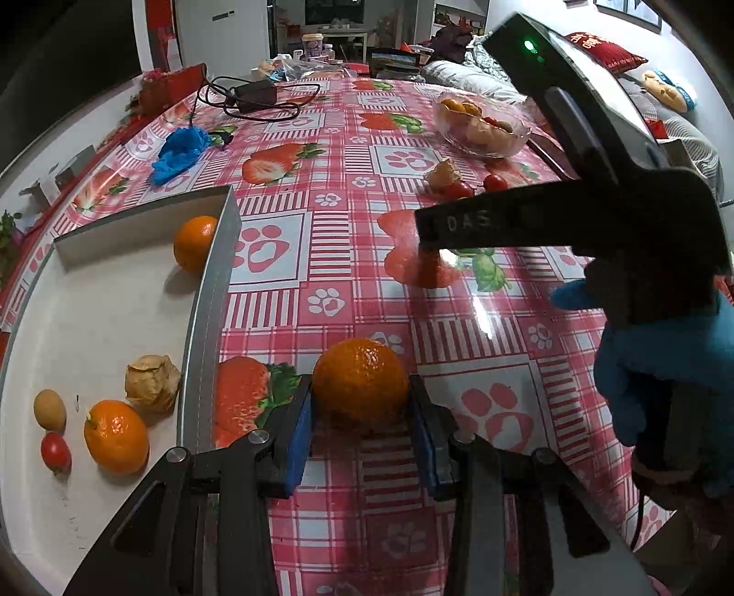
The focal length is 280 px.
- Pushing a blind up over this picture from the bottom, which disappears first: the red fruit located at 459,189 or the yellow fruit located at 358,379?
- The yellow fruit
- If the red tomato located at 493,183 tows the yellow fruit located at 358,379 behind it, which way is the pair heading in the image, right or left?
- Right
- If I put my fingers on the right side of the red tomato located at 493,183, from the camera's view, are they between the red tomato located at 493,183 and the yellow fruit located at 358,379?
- No
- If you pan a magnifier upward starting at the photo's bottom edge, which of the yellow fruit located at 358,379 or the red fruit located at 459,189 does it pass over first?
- The yellow fruit
